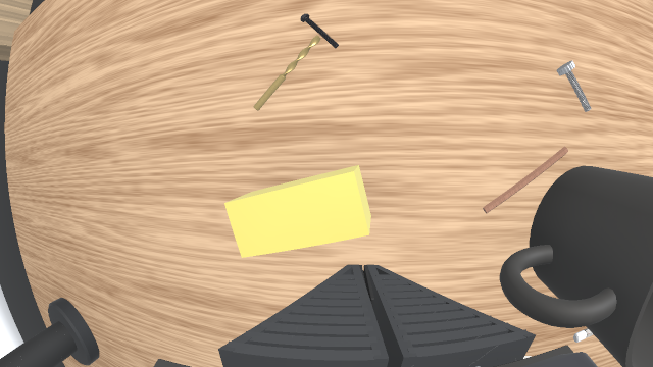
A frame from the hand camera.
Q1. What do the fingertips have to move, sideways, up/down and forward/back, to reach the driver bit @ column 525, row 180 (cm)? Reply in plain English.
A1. 9.0 centimeters right, 3.2 centimeters up and 2.4 centimeters forward to reach the driver bit @ column 525, row 180.

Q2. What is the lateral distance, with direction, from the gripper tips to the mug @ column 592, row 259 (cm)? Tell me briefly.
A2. Estimate: 9.1 centimeters right.

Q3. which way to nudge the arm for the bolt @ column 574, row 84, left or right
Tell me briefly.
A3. Looks like right.

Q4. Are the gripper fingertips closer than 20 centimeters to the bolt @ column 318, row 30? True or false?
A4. true

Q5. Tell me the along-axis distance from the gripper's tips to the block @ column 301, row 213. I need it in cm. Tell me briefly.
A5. Something like 1.4 centimeters.

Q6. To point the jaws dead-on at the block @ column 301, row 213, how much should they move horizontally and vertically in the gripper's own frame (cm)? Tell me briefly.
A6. 2.5 centimeters left and 2.0 centimeters up, roughly.

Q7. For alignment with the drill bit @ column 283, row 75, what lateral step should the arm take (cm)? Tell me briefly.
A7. Roughly 3.7 centimeters left for the drill bit @ column 283, row 75.

